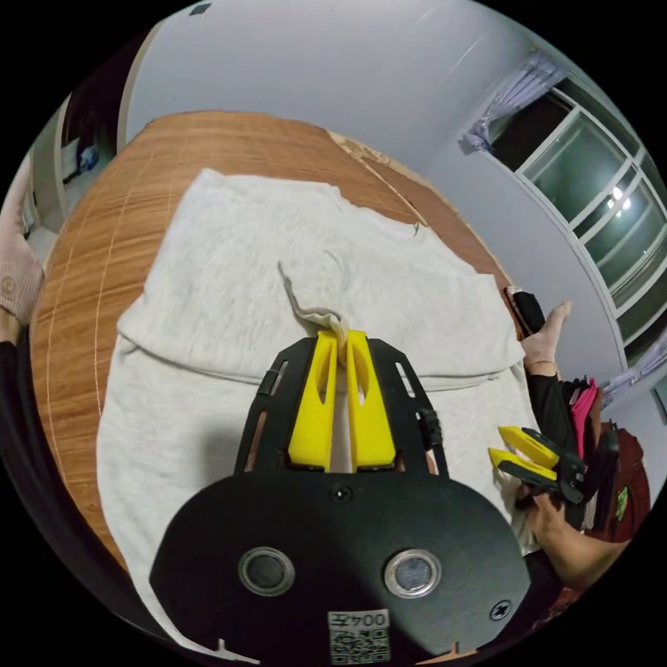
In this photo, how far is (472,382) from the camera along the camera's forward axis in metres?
0.29

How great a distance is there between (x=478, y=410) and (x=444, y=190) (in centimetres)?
266.1

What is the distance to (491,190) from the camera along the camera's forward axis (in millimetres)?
1412

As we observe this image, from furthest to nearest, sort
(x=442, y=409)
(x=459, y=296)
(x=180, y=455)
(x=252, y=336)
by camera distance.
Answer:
(x=459, y=296) → (x=442, y=409) → (x=252, y=336) → (x=180, y=455)

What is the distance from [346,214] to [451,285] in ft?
0.88

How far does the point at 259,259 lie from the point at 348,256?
0.14 metres

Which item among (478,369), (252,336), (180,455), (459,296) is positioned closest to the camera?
(180,455)

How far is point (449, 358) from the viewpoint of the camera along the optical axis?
0.29m

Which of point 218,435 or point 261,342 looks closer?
point 218,435

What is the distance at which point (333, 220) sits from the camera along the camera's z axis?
32.6 cm

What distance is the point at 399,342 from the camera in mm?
256

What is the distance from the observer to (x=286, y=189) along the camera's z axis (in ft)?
1.02

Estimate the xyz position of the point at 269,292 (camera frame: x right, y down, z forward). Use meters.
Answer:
(-0.066, -0.043, 0.203)

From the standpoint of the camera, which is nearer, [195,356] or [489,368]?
[195,356]

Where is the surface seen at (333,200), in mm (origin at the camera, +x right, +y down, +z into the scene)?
(-3, -268, 361)

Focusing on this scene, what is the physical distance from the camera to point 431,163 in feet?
6.16

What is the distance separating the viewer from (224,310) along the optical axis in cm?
16.7

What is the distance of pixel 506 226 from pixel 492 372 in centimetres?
211.8

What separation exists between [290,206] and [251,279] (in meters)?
0.18

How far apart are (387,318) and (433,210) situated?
81.7 centimetres

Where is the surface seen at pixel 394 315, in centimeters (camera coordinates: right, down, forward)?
(8.6, -2.6, 27.8)

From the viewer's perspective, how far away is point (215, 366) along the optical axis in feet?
0.48
